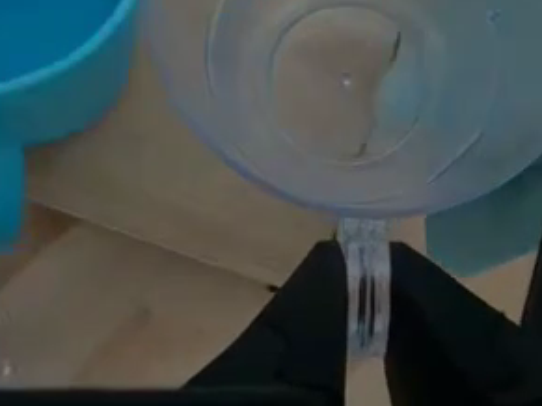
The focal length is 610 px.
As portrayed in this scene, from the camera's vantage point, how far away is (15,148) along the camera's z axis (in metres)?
0.17

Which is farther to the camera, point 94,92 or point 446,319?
point 94,92

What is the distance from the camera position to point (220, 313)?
279 millimetres

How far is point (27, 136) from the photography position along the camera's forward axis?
0.584 feet

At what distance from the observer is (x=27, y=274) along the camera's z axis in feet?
0.86

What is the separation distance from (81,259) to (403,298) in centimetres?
21.1

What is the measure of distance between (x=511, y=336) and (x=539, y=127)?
71 mm

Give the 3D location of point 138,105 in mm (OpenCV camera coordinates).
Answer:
(-51, -38, 238)

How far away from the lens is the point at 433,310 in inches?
3.00

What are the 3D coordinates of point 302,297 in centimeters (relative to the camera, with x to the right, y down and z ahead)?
(0.4, 1.2, 8.1)

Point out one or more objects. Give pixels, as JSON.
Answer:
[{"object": "clear glass", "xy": [354, 62]}]

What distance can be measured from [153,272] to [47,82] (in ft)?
0.46

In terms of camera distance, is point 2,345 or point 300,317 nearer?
point 300,317

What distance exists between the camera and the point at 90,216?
23.0 cm

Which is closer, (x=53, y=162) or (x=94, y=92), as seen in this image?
(x=94, y=92)

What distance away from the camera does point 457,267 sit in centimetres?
19.3

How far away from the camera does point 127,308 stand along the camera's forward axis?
0.27 m

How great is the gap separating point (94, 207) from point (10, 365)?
8.1 centimetres
